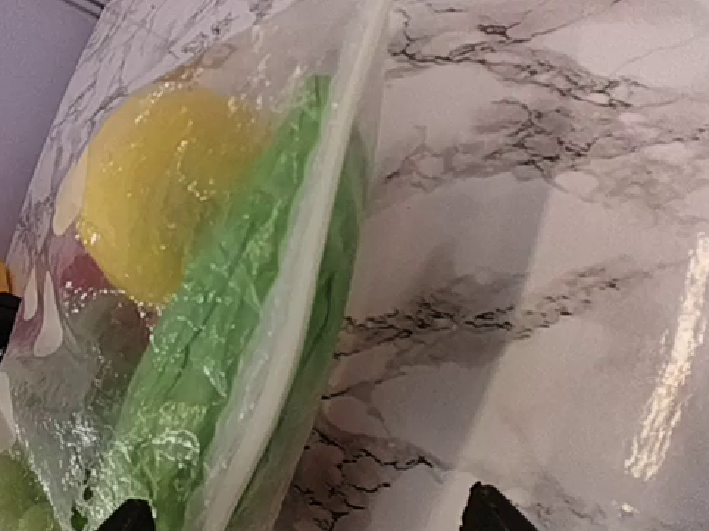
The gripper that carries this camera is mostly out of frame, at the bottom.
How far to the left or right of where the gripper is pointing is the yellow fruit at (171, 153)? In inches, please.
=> Left by 1.4 in.
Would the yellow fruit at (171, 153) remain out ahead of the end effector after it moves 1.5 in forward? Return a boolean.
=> True
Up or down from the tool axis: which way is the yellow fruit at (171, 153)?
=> Up.
